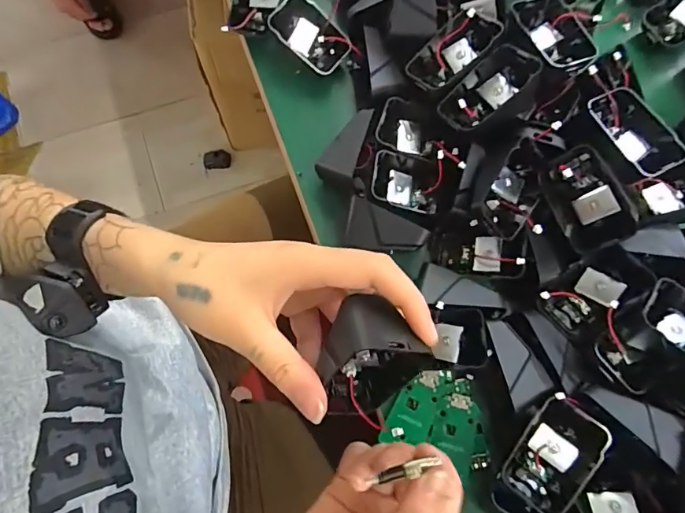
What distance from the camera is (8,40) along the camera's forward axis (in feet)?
4.15

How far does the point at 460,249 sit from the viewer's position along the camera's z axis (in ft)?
1.25

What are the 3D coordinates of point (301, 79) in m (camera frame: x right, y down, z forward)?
(-0.039, -0.168, 0.438)

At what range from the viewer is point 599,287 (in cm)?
34.6

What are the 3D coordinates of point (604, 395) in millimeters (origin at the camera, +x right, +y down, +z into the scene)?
(172, 92, 307)

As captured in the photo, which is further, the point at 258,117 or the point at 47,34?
the point at 47,34

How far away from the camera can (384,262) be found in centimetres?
22.1

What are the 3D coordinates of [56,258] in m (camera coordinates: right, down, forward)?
(-0.193, 0.002, 0.299)

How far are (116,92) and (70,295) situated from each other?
1174 millimetres

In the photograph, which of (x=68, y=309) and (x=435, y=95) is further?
(x=435, y=95)

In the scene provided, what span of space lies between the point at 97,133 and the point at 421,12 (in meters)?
1.13

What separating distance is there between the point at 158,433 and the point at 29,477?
0.16 metres

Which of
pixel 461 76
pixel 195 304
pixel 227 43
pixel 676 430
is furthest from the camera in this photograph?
pixel 227 43

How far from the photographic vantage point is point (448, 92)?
1.167ft

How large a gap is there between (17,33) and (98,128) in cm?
38.9

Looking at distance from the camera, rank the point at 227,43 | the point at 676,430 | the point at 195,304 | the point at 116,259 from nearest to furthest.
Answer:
1. the point at 195,304
2. the point at 116,259
3. the point at 676,430
4. the point at 227,43

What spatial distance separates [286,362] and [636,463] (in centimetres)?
25.1

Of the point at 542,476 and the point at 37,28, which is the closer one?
the point at 542,476

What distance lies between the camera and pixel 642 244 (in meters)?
0.34

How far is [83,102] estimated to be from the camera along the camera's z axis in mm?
1250

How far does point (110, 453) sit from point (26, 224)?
16.2 cm

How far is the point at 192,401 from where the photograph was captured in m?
0.39

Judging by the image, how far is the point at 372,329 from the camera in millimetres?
210
